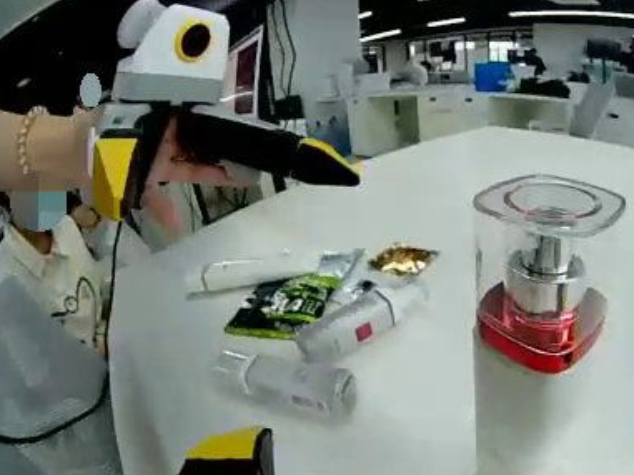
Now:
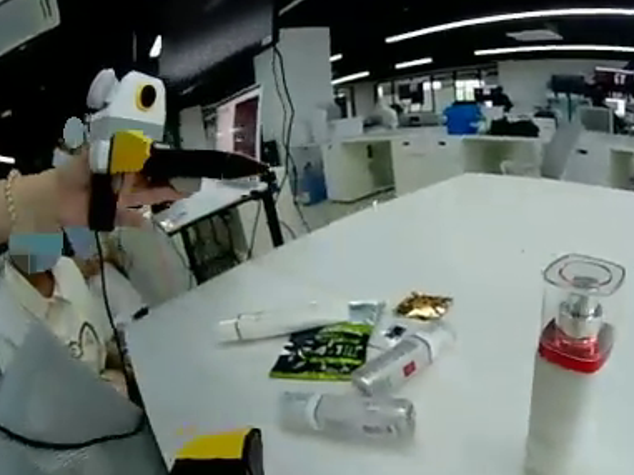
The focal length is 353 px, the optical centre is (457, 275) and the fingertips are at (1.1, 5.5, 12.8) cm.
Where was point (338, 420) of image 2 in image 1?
[268, 386]
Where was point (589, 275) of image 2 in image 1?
[563, 205]
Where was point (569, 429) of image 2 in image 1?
[530, 441]
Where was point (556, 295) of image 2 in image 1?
[504, 239]
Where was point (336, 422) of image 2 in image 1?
[267, 388]
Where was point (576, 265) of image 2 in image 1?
[543, 190]
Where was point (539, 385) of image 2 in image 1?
[483, 379]
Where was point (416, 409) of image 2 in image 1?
[359, 380]
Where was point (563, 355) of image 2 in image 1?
[515, 343]
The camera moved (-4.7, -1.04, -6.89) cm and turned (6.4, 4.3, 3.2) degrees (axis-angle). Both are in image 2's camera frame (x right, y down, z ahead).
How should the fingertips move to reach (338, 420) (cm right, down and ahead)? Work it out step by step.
Match in image 1: (268, 386)
Lens distortion: too large to triangulate
Estimated depth ≈ 26.8 cm
Right of the camera ≈ -10.1 cm
Down from the camera ≈ 12.2 cm
From the fingertips = (right, down, depth) - fingertips = (-10.1, 12.2, 26.8) - (1.1, 5.5, 12.8) = (-11.2, 6.7, 14.0) cm
Between the fingers? no
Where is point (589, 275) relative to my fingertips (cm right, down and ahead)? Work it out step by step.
Match in image 1: (563, 205)
Lens distortion: too large to triangulate
Estimated depth ≈ 17.0 cm
Right of the camera ≈ 6.7 cm
Down from the camera ≈ 0.0 cm
From the fingertips = (right, down, depth) - fingertips = (6.7, 0.0, 17.0) - (1.1, 5.5, 12.8) = (5.6, -5.5, 4.2) cm
Between the fingers? no
